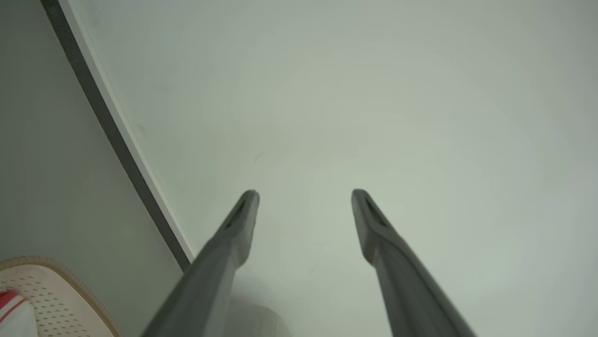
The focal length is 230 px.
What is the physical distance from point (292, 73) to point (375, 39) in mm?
194

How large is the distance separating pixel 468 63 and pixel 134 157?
0.857m

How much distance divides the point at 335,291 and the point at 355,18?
2.708 feet

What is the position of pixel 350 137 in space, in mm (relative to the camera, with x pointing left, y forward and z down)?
(-130, 577, -105)

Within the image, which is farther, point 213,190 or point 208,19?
point 213,190

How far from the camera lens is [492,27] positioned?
18.22 inches

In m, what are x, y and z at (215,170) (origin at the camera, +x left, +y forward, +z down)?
(0.229, 0.622, -0.024)

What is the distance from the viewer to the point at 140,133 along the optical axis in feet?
1.903

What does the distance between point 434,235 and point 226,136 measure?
0.682 metres

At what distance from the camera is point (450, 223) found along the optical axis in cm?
67.8

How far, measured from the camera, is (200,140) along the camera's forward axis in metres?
0.587

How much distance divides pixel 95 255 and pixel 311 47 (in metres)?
0.678

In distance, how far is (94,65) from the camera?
0.500 meters

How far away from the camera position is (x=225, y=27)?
477mm

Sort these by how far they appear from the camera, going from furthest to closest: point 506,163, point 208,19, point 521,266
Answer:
point 521,266, point 506,163, point 208,19

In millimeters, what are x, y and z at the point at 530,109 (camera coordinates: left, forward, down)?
(-573, 528, -172)

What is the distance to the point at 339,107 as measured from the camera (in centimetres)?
54.5

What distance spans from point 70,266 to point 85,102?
1.244 feet

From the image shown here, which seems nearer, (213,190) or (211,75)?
(211,75)

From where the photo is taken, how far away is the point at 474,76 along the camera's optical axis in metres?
0.507

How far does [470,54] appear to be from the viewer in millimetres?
488

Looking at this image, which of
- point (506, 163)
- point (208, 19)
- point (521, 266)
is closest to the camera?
point (208, 19)

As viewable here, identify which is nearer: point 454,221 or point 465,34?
point 465,34
